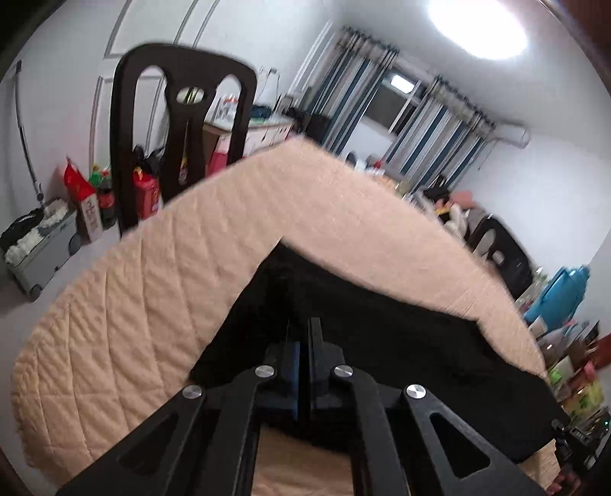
From the camera, how far is the peach quilted cover at pixel (152, 290)?
Answer:
Around 5.5 in.
How much farther off is the spot at pixel (275, 255) than the cloth at pixel (344, 328)?
Answer:
The spot at pixel (275, 255) sits 1.4 in further back.
please estimate depth for the dark chair at pixel (183, 122)
Answer:
I'd say 15.5 in.
In the actual world, the peach quilted cover at pixel (152, 290) is how far from the dark chair at pixel (183, 122)?
Answer:
Approximately 17.2 in.
